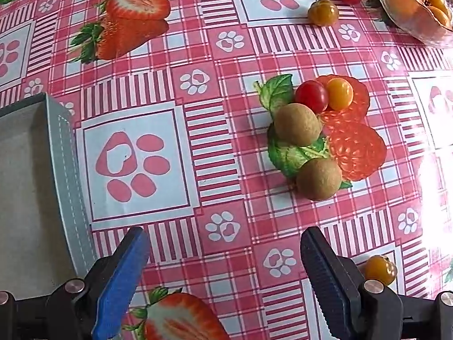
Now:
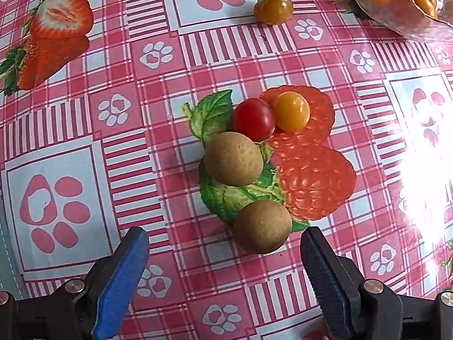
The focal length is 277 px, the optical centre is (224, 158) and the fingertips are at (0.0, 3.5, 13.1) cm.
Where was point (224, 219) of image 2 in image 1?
[286, 174]
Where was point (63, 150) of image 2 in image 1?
[146, 111]
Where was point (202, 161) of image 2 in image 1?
[270, 127]
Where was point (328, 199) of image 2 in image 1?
[366, 165]
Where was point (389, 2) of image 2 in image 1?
[413, 14]
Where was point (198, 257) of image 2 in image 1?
[264, 205]
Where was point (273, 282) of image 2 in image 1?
[323, 230]
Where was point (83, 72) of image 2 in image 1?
[164, 49]
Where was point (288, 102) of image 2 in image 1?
[336, 87]
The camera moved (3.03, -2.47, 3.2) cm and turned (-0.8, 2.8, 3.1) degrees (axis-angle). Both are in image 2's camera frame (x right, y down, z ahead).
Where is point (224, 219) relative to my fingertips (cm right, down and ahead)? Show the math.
Match in image 1: (286, 174)
Lens distortion: small
Corrected for the turn = (286, 174) rotated by (0.8, -2.8, -3.1) degrees = (273, 167)
Parallax in y = 167 - 219 = -52 px
Pixels from centre = 167 - 158 = 9 px
Depth = (focal length × move down - pixels from centre × move ahead) / parallax = (277 × (-2.47) - 9 × 3.2) / (-52) = (-684.19 - 28.8) / (-52) = -712.99 / (-52) = 13.7 cm
Right of the camera = (x - centre x) × depth / focal length = (224 - 224) × 13.7 / 277 = 0.0 cm
Down from the camera = (y - centre y) × depth / focal length = (219 - 158) × 13.7 / 277 = 3.0 cm
Offset = (right, down, depth) - fingertips = (0.0, 3.0, 13.7) - (0.0, 3.5, 13.1) = (0.0, -0.5, 0.6) cm
Would the fingertips close on that exact spot? maybe
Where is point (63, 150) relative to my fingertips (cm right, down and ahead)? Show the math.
Match in image 1: (146, 111)
Lens distortion: too large to triangulate
Depth by eye ≈ 13.8 cm
Right of the camera ≈ -9.1 cm
Down from the camera ≈ -0.5 cm
Offset = (right, down, depth) - fingertips = (-9.1, -0.5, 13.8) - (0.0, 3.5, 13.1) = (-9.1, -4.0, 0.7) cm
Would the fingertips close on that exact spot? no
